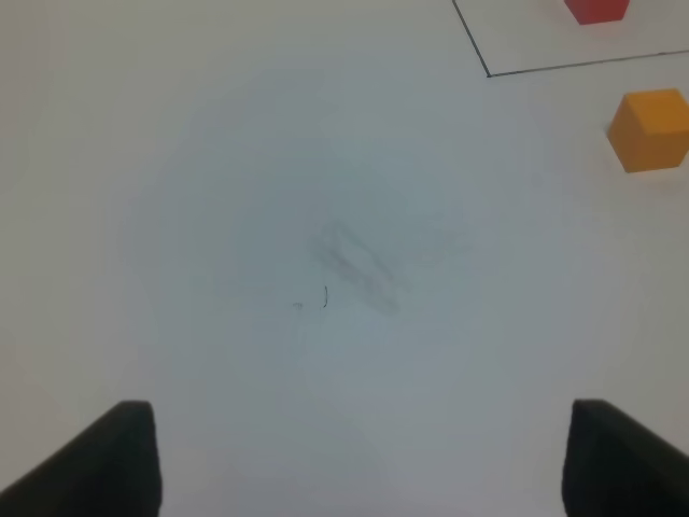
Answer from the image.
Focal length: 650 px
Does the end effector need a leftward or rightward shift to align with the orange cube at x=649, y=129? For the orange cube at x=649, y=129, it's right.
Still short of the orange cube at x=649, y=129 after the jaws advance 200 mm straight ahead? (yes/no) Yes.
